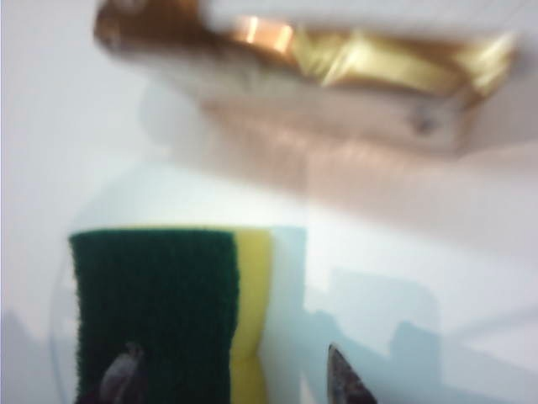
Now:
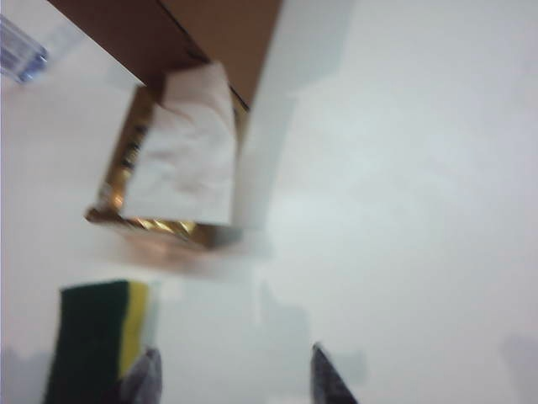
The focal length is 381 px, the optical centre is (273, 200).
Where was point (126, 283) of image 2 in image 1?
[229, 240]
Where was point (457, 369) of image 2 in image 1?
out of view
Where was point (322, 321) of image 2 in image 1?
out of view
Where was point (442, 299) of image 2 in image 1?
out of view
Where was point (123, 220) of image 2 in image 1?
[221, 45]
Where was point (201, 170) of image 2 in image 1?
out of view
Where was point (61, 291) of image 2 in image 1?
[72, 239]
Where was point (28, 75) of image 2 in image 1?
out of view
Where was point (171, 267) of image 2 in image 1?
[333, 193]
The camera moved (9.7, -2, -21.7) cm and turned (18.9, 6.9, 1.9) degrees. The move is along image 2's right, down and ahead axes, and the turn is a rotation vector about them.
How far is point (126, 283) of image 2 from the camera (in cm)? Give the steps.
In image 1: (229, 240)
Lens distortion: small
Corrected for the turn = (229, 240) rotated by (-18.9, -6.9, -1.9) degrees = (178, 382)
Shift in y = 382 - 283 = 99 px
Pixels from centre = 382 - 200 = 182 px
Depth = (focal length × move down - pixels from centre × move ahead) / shift = (381 × (-2) - 182 × (-21.7)) / 99 = (-762 - (-3949.4)) / 99 = 3187.4 / 99 = 32.2 cm
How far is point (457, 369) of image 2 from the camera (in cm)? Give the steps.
In image 1: out of view, so can't triangulate
Estimated depth ≈ 24.3 cm
